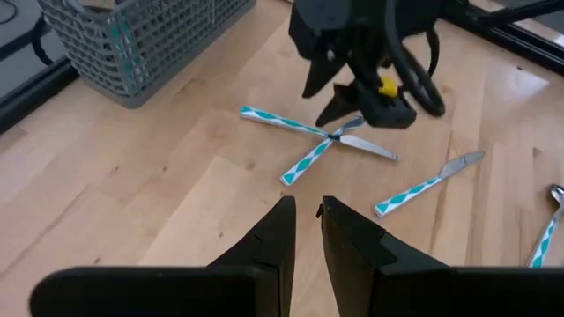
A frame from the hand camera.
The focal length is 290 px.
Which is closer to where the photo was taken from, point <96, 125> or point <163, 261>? point <163, 261>
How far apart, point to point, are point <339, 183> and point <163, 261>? 21.8 centimetres
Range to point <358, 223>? 8.0 centimetres
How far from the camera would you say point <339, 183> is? 36.2 centimetres
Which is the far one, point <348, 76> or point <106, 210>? point <348, 76>
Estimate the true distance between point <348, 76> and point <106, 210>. 38.3 centimetres
